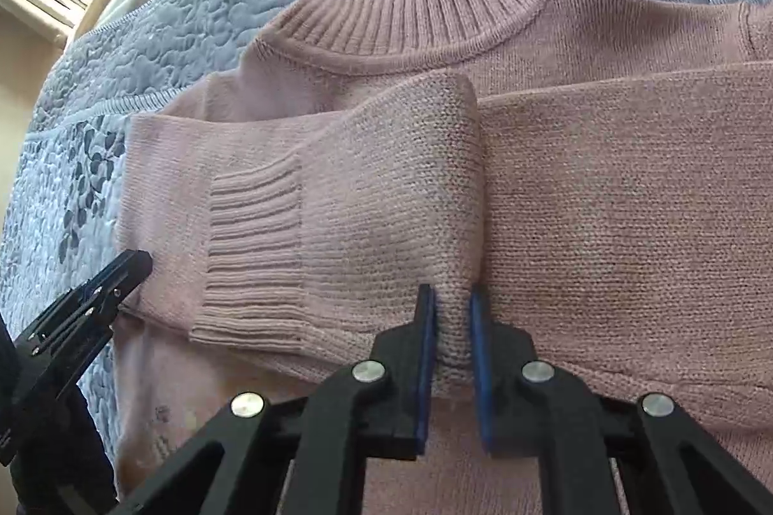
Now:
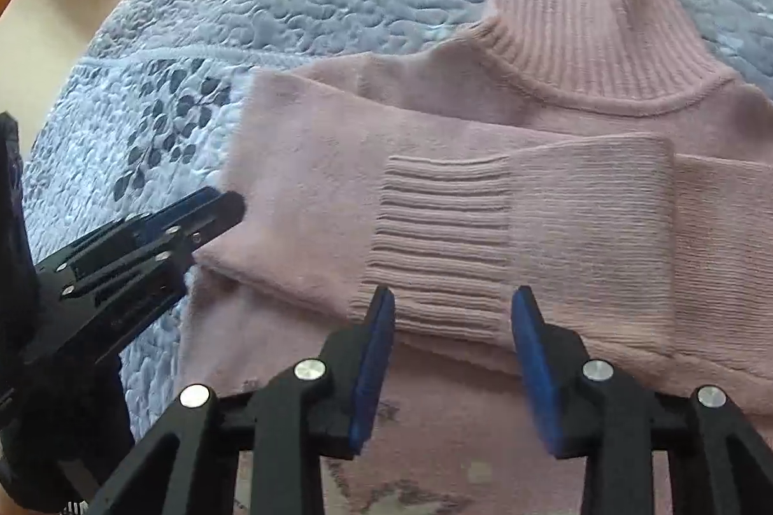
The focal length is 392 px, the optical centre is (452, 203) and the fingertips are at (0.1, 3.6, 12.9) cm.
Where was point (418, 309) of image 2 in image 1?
[236, 325]
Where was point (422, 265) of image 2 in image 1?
[241, 279]
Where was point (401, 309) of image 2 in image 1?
[225, 327]
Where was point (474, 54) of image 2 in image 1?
[275, 48]
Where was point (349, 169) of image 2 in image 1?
[194, 196]
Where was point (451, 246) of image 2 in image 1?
[259, 256]
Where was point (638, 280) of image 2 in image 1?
[418, 258]
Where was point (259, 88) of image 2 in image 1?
[135, 135]
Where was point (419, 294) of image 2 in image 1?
[238, 309]
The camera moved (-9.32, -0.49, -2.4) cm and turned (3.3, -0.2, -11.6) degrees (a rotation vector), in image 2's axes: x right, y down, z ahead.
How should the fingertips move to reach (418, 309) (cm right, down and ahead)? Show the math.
Match in image 1: (236, 325)
Lens distortion: too large to triangulate
Depth ≈ 17.9 cm
Right of the camera ≈ -1.6 cm
Down from the camera ≈ 5.0 cm
From the fingertips = (right, down, depth) - fingertips = (-1.6, 5.0, 17.9) - (0.1, 3.6, 12.9) = (-1.7, 1.4, 5.0) cm
Is that point where the fingertips would close? no
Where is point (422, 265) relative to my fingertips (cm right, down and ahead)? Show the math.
Match in image 1: (241, 279)
Lens distortion: too large to triangulate
Depth ≈ 18.5 cm
Right of the camera = (x - centre x) * depth / focal length = (422 - 452) * 18.5 / 392 = -1.4 cm
Down from the camera = (y - centre y) * depth / focal length = (265 - 203) * 18.5 / 392 = 2.9 cm
From the fingertips = (right, down, depth) - fingertips = (-1.4, 2.9, 18.5) - (0.1, 3.6, 12.9) = (-1.5, -0.7, 5.6) cm
Is that point where the fingertips would close? no
